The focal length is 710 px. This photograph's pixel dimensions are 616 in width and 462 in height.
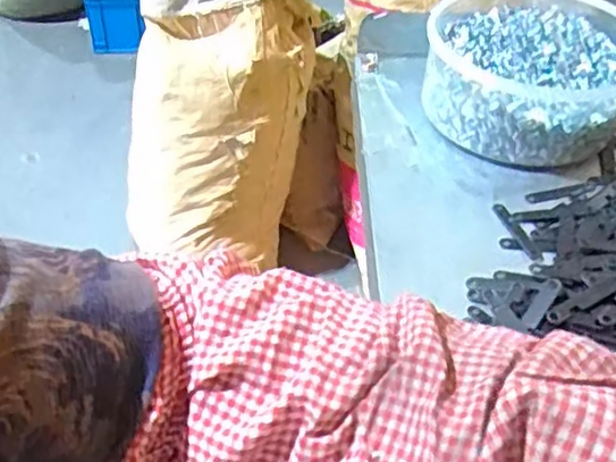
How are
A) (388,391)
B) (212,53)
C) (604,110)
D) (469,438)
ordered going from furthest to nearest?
(212,53), (604,110), (388,391), (469,438)

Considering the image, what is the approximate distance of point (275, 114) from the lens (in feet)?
4.125

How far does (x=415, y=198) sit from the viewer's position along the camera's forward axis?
0.483 metres

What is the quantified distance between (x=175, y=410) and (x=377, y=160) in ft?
0.931

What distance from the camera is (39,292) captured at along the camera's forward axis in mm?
237

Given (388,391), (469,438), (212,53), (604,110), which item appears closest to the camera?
(469,438)

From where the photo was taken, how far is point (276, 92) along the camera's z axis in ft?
4.062

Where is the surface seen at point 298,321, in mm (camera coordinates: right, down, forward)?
(-4, 36, 281)

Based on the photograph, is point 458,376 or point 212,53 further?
point 212,53

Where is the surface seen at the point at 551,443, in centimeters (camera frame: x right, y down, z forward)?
(7.4, 6.5, 22.8)

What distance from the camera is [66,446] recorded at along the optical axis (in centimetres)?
24.4

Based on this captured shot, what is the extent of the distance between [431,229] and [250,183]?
862 mm

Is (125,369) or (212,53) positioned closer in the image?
(125,369)

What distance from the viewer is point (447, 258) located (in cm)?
44.3

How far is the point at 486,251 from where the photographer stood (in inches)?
17.69

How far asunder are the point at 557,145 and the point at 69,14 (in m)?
2.067

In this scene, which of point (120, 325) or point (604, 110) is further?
point (604, 110)

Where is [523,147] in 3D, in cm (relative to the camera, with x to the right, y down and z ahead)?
(14.6, -5.8, 50.3)

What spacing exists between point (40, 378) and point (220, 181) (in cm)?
105.7

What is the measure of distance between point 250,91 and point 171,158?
0.616 ft

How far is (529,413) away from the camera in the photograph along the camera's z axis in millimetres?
232

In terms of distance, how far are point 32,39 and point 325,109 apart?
4.451 feet

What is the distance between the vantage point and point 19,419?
22.5 cm
